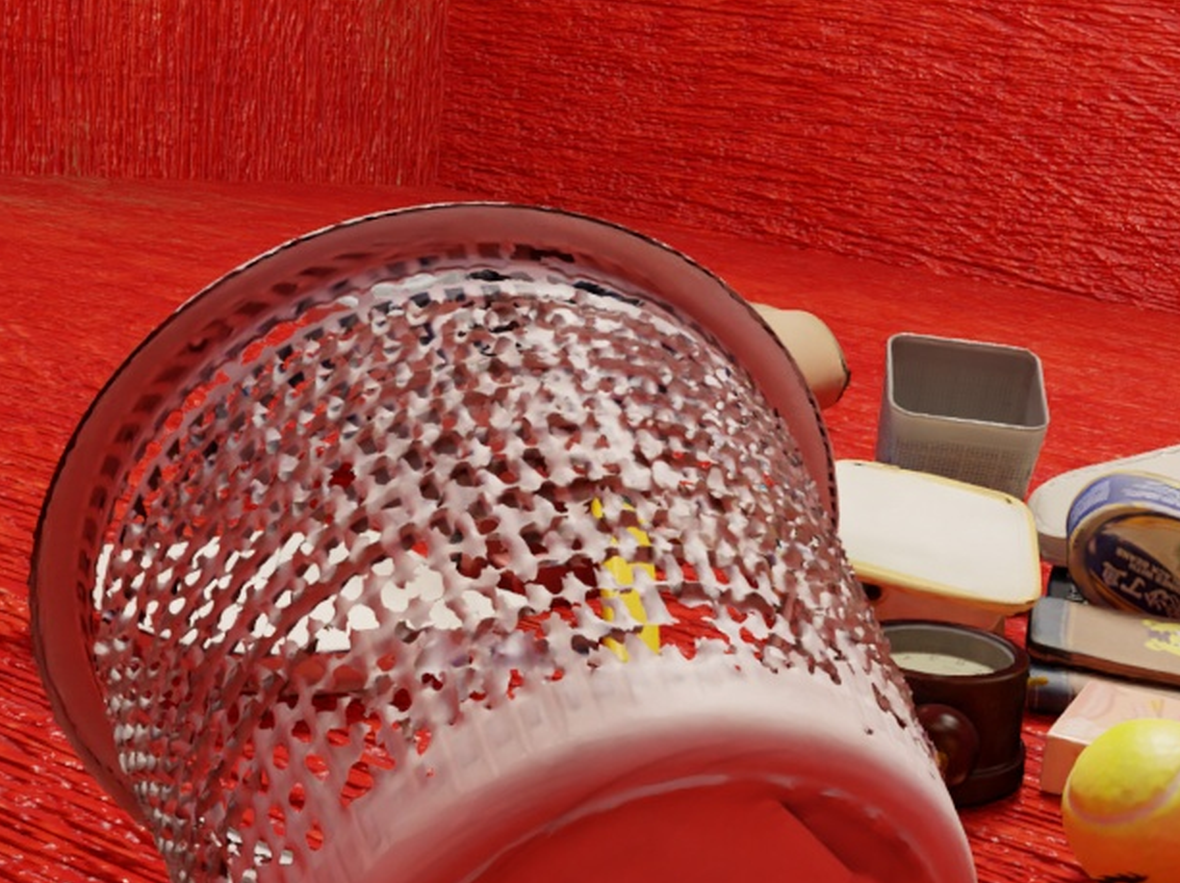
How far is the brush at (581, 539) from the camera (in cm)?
87.3
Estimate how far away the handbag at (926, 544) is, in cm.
86.7
